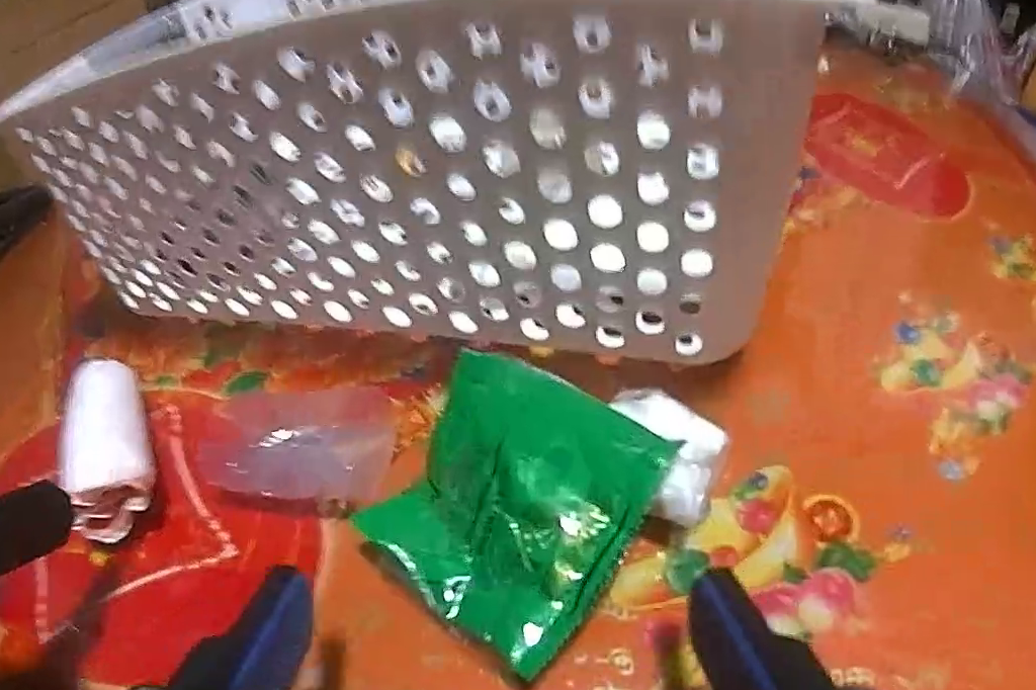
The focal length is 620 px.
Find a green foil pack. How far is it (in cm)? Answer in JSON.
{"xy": [524, 509], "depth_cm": 14.4}
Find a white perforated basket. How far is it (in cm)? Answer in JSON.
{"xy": [428, 170], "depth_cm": 14.5}
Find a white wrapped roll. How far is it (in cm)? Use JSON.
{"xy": [106, 438], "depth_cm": 17.0}
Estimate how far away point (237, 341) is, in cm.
24.0
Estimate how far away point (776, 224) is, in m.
0.147
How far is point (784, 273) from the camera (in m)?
0.225
